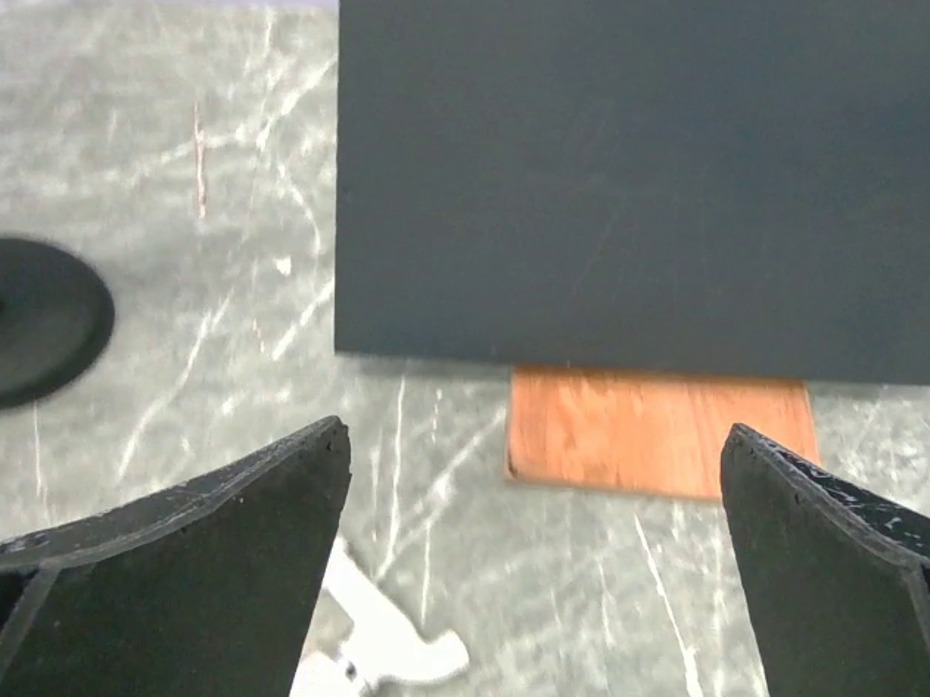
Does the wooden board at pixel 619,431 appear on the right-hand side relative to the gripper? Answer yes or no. Yes.
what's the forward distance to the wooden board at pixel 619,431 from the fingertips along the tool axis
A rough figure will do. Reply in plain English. Around 14 cm forward.
